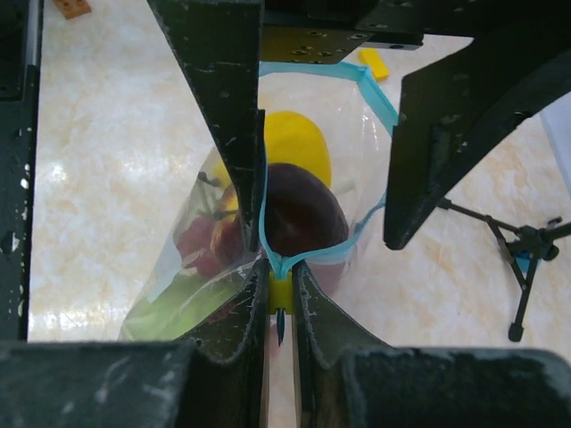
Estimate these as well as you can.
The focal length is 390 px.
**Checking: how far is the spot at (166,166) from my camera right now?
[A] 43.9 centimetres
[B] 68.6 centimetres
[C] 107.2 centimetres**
A

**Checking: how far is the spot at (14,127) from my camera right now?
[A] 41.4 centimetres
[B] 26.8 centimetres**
A

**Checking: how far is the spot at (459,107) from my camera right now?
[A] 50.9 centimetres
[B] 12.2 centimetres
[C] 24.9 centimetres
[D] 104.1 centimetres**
B

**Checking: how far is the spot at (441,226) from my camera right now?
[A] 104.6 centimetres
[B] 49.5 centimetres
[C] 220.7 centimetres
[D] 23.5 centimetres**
B

